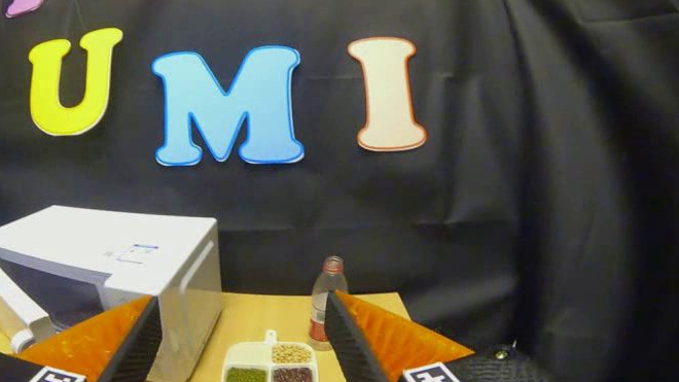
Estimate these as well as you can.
Query: how far away is the spot at pixel (285, 148) from the camera in this shot
[centimeters]
Result: 72.3 centimetres
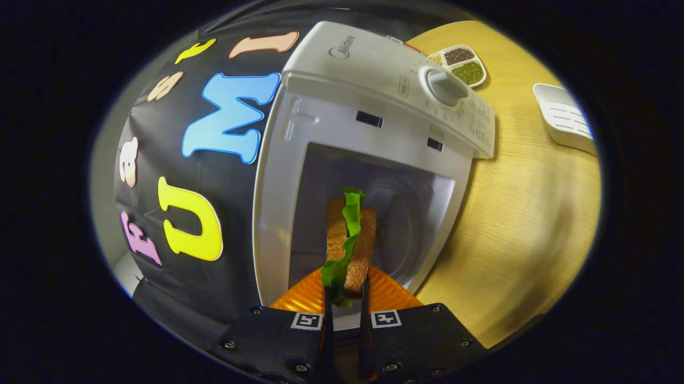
Query: how far away is the spot at pixel (464, 161) from the camera in this shot
[centimeters]
Result: 16.5 centimetres
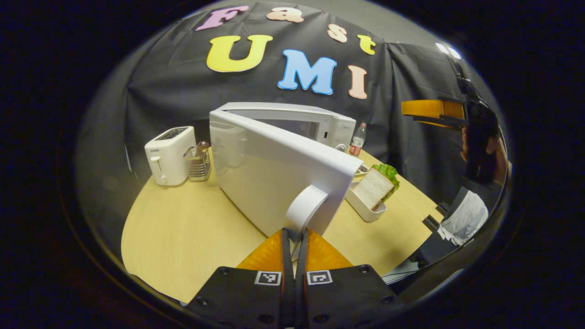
Query: how far away is the spot at pixel (357, 73) from the camera in this shot
[centimeters]
Result: 76.7 centimetres
